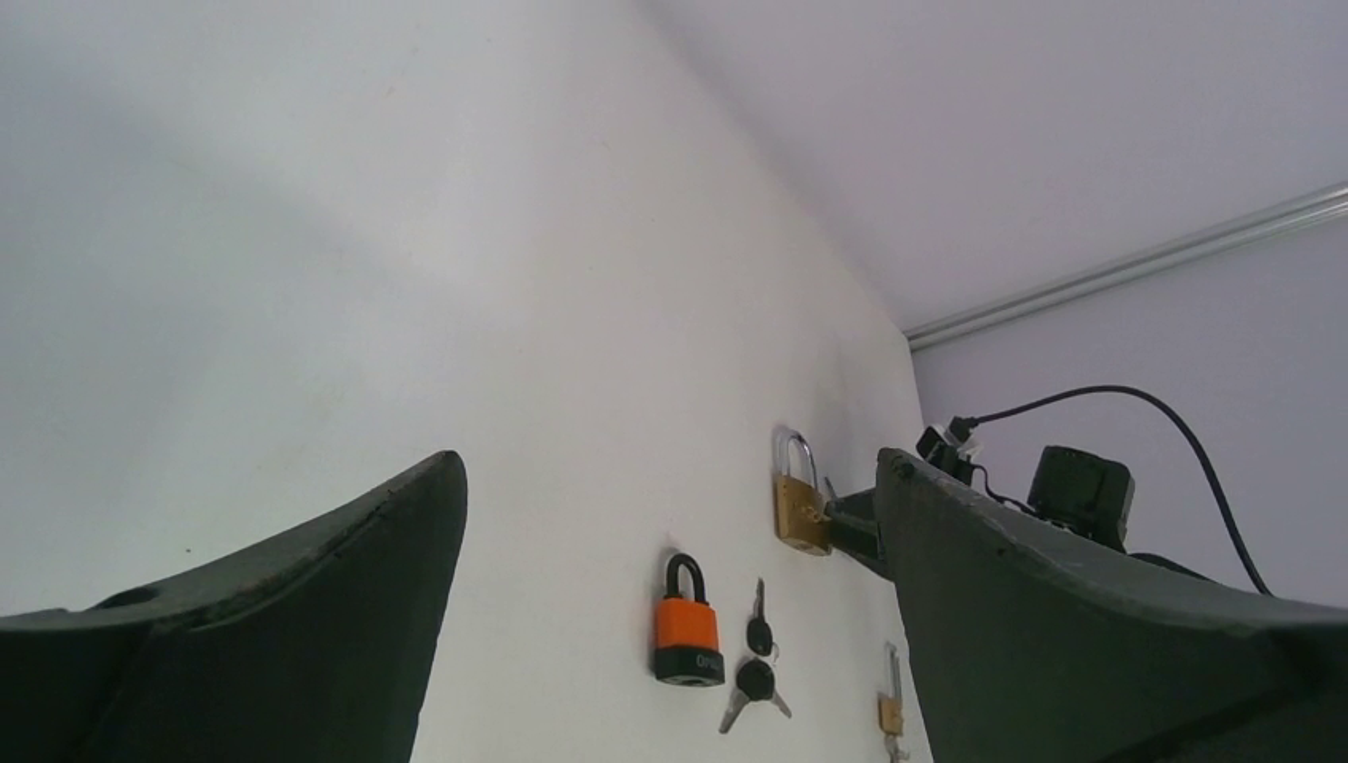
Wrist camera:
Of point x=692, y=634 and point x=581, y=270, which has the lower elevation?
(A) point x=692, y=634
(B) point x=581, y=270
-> B
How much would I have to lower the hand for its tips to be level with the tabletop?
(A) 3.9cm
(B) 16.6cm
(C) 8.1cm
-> B
